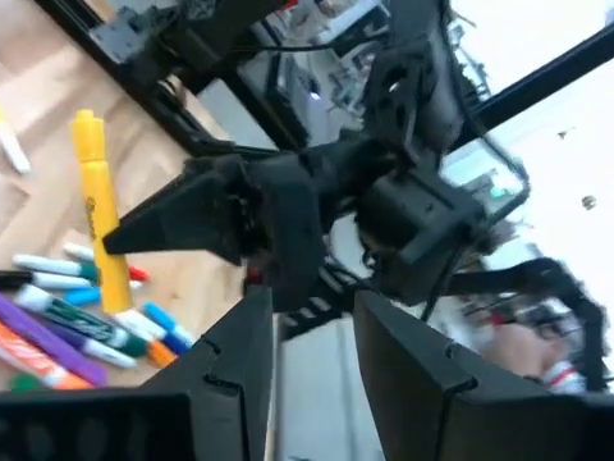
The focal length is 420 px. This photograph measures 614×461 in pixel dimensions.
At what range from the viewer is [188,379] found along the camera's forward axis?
0.198ft

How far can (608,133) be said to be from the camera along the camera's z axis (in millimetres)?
4096

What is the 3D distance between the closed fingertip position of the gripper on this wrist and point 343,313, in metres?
0.783

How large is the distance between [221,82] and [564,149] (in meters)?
4.337

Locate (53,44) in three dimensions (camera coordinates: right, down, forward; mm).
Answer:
(-321, -235, 502)

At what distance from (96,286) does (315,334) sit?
7.557 feet

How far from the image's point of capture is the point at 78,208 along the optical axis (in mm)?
409

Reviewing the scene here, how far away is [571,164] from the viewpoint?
14.114ft

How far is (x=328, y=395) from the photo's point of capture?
92.77 inches

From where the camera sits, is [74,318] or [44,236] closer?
[74,318]

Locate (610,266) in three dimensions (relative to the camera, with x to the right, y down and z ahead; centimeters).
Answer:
(306.2, 37.1, 434.7)

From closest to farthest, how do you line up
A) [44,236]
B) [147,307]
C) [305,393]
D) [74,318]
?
[74,318] → [44,236] → [147,307] → [305,393]

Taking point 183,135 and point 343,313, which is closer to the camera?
point 183,135

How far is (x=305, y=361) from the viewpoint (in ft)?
7.655

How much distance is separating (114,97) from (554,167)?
15.512 feet

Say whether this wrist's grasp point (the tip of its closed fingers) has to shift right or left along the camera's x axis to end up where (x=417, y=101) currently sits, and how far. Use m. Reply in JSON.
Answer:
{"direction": "right", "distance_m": 0.071}

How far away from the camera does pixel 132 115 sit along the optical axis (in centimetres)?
57.1

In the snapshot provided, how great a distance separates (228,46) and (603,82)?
4.553 metres

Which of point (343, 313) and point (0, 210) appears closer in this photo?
point (0, 210)

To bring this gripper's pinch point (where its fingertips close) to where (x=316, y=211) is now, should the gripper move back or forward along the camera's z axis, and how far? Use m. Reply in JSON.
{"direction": "forward", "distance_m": 0.102}

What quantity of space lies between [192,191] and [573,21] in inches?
191.34

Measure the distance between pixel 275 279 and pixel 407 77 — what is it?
16.8cm

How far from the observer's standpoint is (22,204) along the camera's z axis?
35.5 centimetres

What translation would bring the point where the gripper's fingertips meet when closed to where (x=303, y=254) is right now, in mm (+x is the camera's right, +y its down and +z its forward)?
(-5, -8, 101)

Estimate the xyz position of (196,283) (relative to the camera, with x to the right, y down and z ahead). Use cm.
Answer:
(-13.9, 6.6, 51.0)

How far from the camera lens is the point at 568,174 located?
170.58 inches

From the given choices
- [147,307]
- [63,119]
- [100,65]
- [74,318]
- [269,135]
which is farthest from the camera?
[269,135]
